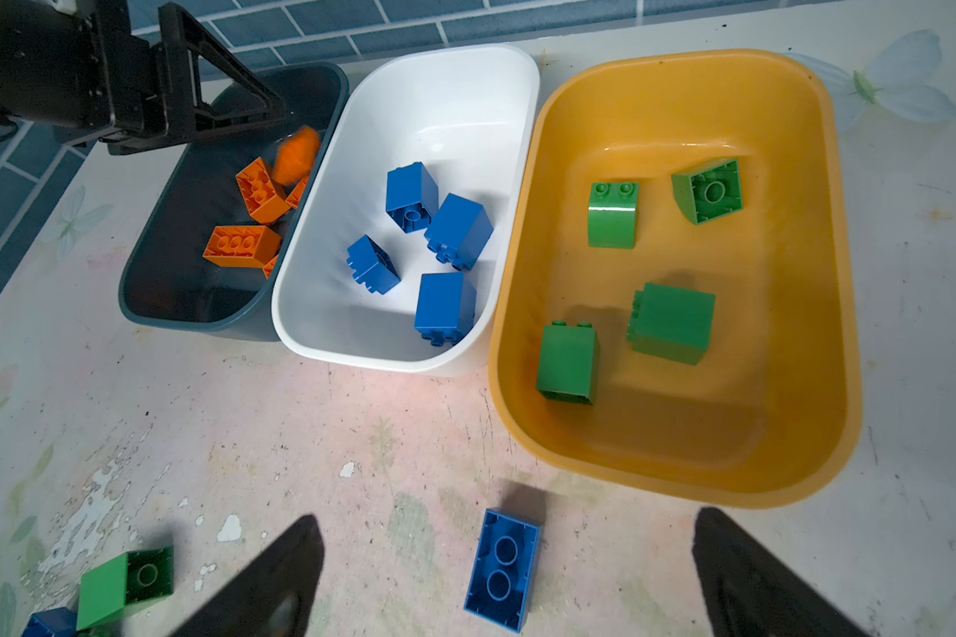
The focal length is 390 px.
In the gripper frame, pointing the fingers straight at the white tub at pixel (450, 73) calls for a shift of 0.040 m left and 0.109 m up.
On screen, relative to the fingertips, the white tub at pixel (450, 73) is higher.
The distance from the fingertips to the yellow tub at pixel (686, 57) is 0.277 m.
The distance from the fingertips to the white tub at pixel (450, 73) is 0.333 m.
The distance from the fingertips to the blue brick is 0.150 m.
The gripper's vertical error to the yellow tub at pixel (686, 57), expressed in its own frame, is 0.112 m up.
